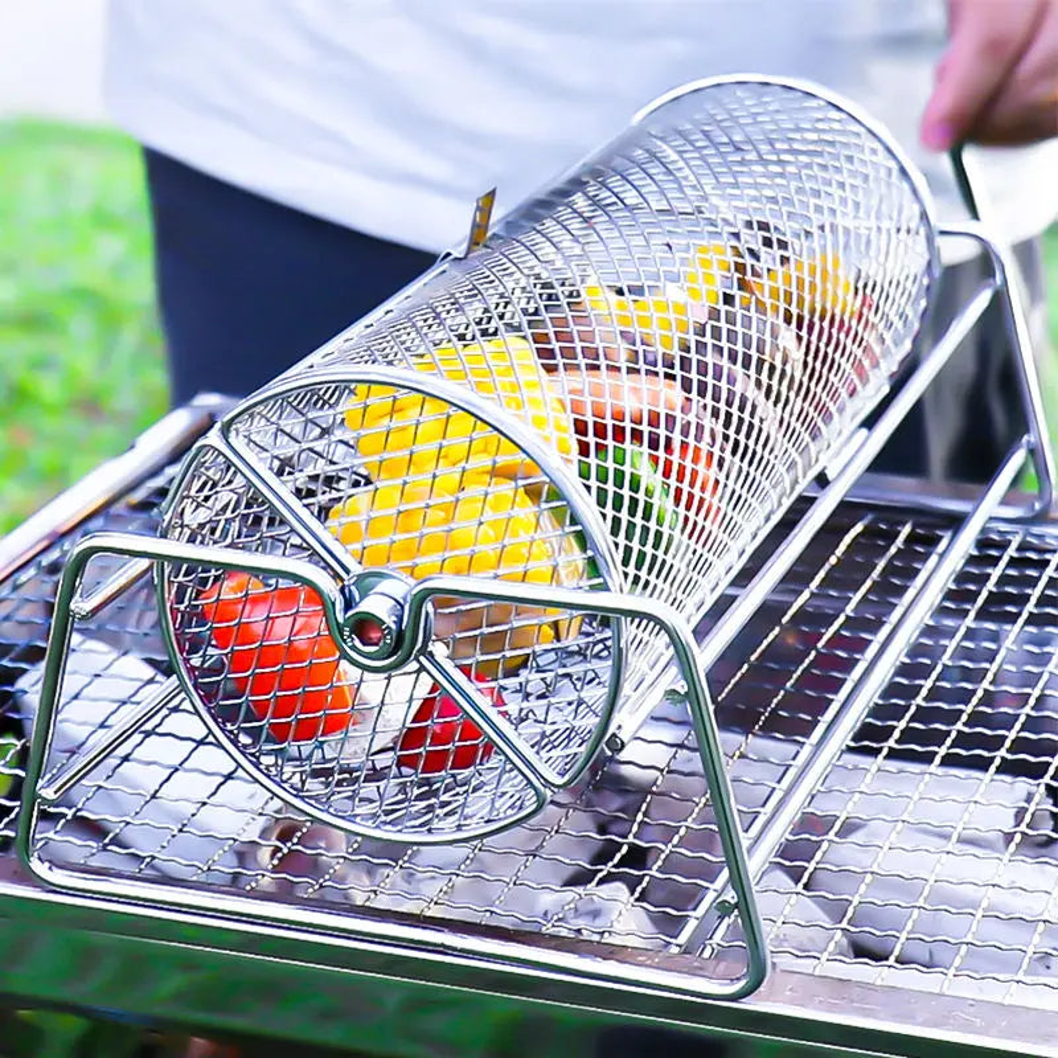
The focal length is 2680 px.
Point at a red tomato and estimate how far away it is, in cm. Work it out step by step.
Location: (279, 656)
Edge pixels: (226, 574), (332, 734)
Size in the image = √((332 − 226)² + (734 − 574)²) = 192 px
Physical size ≈ 4.2 cm
Depth = focal length × physical size ÷ size in the image = 2680 × 4.2 ÷ 192 = 58.6 cm
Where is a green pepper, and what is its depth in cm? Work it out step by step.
Location: (632, 503)
Edge pixels: (605, 446), (657, 560)
Size in the image = √((657 − 605)² + (560 − 446)²) = 125 px
Physical size ≈ 2.8 cm
Depth = focal length × physical size ÷ size in the image = 2680 × 2.8 ÷ 125 = 60.0 cm
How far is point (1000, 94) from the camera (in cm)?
70.3
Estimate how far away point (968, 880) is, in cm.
59.9
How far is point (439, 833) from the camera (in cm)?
55.7
